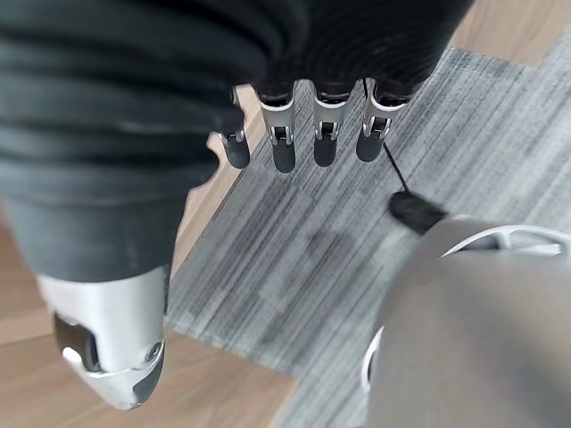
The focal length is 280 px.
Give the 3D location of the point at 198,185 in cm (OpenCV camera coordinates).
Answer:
(-1.8, -1.0, 6.5)

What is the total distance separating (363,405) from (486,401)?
53.9 cm

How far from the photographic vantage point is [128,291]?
60 mm

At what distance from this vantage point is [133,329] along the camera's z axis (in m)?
0.067

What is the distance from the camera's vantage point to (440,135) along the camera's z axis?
568 mm

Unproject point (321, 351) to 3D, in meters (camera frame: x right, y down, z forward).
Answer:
(0.098, 0.265, 0.597)

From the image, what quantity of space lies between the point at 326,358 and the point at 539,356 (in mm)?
519

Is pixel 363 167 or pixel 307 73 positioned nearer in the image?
pixel 307 73

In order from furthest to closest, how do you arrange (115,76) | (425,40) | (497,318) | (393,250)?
1. (393,250)
2. (497,318)
3. (425,40)
4. (115,76)

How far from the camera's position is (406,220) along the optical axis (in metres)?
0.562

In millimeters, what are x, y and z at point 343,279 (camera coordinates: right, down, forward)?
(144, 110, 595)

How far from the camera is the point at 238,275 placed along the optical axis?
2.159 feet

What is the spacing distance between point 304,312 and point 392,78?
582 mm

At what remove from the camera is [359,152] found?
0.180 metres

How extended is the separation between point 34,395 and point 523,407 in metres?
0.571

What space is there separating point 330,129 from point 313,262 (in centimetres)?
46.5

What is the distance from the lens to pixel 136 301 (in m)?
0.063

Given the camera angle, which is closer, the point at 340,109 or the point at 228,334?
the point at 340,109

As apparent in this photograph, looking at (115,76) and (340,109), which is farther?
(340,109)

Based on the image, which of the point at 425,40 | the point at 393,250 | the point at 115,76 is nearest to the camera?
the point at 115,76

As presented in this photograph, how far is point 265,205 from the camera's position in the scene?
2.154ft

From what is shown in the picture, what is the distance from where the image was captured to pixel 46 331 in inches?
19.10

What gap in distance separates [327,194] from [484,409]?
522 mm
